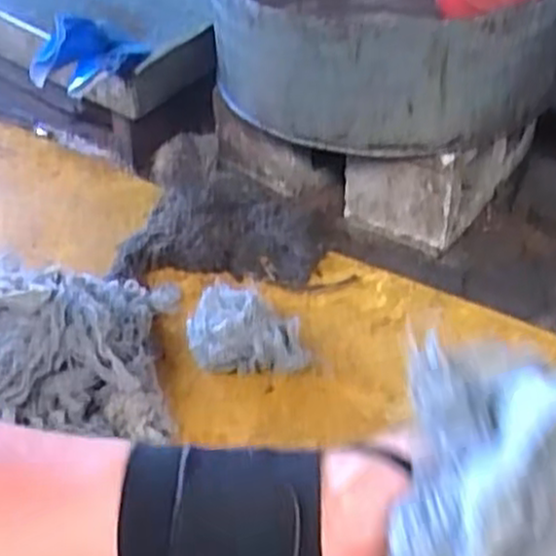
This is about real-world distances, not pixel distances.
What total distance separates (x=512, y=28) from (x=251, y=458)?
846 mm

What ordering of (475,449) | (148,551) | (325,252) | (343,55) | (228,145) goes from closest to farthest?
(475,449), (148,551), (343,55), (325,252), (228,145)

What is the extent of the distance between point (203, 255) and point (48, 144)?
1.623 ft

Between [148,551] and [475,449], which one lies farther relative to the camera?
[148,551]

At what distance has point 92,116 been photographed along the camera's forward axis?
57.59 inches

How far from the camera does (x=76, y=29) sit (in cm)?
129.4

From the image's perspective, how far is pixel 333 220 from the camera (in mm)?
1269

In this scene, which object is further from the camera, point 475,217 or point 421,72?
point 475,217

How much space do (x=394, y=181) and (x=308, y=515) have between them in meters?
0.887

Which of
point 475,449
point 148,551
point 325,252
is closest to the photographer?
point 475,449

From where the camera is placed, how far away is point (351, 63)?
40.20 inches

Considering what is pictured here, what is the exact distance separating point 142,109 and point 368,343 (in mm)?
560

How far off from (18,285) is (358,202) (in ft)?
1.784

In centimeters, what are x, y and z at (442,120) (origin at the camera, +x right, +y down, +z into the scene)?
(22.6, -21.7, 104.8)

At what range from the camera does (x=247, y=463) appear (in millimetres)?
327

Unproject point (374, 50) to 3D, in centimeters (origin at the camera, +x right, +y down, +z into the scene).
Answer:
(12.5, -29.6, 99.2)

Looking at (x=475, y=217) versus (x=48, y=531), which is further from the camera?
(x=475, y=217)

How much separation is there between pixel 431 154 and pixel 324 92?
17.5cm

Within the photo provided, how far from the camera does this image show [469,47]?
3.271 ft

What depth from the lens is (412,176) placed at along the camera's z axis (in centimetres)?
112.1

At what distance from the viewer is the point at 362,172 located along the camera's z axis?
1.180 m

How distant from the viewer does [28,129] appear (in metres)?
1.508

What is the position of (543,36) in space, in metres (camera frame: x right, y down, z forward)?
(0.367, -0.334, 1.045)
